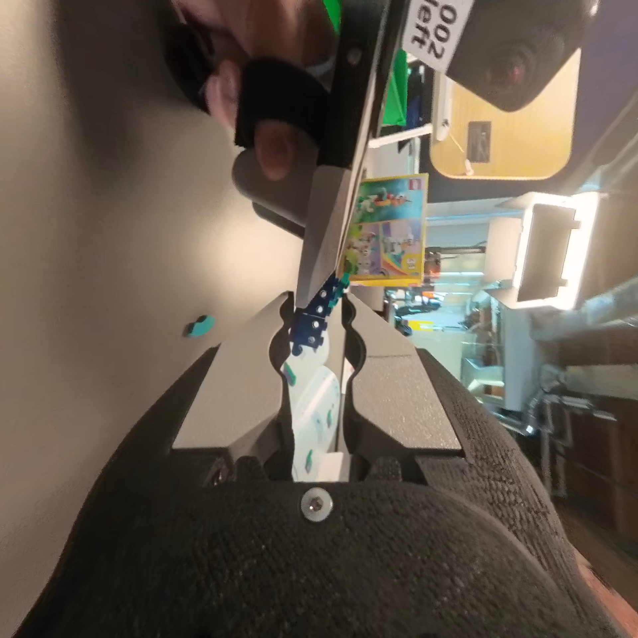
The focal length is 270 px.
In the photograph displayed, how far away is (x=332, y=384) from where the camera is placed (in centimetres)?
39.9

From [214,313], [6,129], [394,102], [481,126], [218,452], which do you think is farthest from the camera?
[481,126]

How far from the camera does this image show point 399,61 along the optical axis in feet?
1.32

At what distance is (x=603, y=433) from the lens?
3263mm

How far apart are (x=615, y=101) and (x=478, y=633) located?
2.21 m

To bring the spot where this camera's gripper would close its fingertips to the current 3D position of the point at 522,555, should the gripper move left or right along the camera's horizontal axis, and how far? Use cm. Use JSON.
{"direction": "right", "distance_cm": 3.5}

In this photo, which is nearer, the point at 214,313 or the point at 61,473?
the point at 61,473

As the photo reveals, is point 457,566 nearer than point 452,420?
Yes

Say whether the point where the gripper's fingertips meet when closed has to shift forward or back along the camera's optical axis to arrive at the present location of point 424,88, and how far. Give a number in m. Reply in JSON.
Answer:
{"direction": "forward", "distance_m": 1.206}

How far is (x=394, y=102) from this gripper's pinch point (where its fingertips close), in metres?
0.32

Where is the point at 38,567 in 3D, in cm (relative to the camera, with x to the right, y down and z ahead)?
(-10.7, 9.5, 10.2)

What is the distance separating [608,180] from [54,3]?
4.18 meters

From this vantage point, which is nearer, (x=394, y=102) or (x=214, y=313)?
(x=214, y=313)

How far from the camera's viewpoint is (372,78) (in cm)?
10.6

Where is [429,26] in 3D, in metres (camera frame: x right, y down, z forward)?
(0.057, -0.150, 0.138)

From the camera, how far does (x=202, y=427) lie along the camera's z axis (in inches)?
2.70

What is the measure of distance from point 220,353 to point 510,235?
85.9 cm

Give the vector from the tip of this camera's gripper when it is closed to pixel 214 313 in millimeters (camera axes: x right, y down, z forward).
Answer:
(-73, 9, 34)

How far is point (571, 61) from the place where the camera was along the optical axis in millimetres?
454

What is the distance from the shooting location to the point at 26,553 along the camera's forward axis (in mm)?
99

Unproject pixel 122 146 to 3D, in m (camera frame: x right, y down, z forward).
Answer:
(-0.091, -0.080, 0.124)

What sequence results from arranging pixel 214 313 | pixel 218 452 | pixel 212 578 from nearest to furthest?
pixel 212 578, pixel 218 452, pixel 214 313

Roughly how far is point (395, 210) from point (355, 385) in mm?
455

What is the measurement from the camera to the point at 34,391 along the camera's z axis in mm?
99

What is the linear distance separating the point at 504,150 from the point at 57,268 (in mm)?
628

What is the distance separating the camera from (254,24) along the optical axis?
10.7 centimetres

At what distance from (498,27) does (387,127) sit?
1631mm
